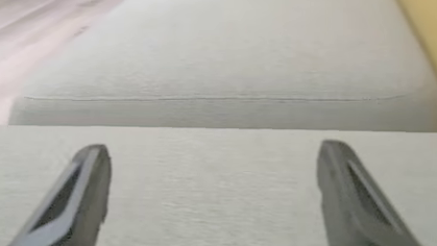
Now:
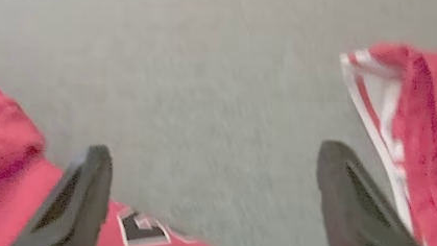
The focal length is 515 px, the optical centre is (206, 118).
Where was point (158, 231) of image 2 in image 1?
out of view
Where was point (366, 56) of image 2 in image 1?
out of view
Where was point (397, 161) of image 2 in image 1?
out of view
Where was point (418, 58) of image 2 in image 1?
out of view
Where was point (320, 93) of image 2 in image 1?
out of view
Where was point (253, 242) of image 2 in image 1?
out of view
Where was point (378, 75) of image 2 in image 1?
out of view
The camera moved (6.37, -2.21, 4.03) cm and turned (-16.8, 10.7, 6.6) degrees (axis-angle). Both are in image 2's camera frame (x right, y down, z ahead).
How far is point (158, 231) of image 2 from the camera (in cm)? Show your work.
Match in image 1: out of view, so can't triangulate
Estimated depth: about 18.6 cm
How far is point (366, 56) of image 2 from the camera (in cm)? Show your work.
Match in image 1: out of view, so can't triangulate
Estimated depth: about 22.6 cm
